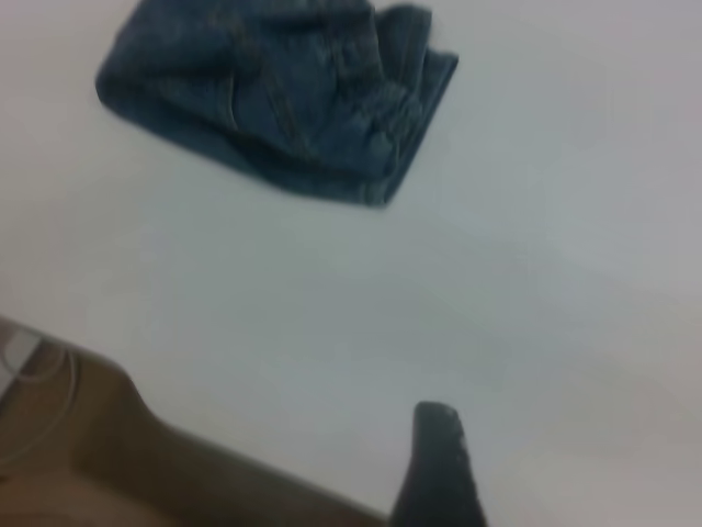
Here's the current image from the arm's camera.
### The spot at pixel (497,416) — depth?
43.8 cm.

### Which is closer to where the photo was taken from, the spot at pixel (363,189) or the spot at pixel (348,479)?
The spot at pixel (348,479).

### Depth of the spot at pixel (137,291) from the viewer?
48.8 cm.

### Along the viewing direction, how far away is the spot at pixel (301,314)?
47.6 cm.

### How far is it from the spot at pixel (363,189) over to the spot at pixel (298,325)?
12.6 cm.

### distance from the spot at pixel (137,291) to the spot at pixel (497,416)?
26.8 cm.

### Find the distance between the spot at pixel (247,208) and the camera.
52.4 cm.

